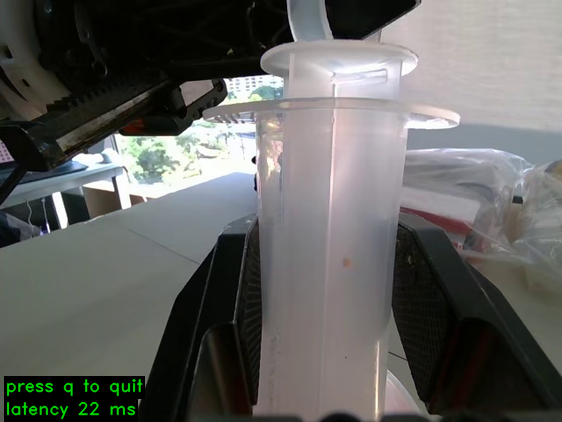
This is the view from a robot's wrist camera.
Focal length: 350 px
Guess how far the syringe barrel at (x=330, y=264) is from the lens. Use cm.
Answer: 7.9
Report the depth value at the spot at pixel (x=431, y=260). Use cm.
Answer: 6.8
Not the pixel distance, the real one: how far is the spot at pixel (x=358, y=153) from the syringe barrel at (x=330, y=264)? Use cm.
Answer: 2.5
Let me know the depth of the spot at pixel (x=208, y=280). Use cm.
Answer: 6.9
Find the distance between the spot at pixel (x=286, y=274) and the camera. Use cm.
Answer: 8.2
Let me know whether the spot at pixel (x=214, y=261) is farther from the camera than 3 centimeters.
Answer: Yes
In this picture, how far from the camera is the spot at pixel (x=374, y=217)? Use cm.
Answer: 7.7
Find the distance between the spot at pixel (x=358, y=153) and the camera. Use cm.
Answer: 7.4
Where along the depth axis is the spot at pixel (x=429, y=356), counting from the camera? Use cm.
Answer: 6.6
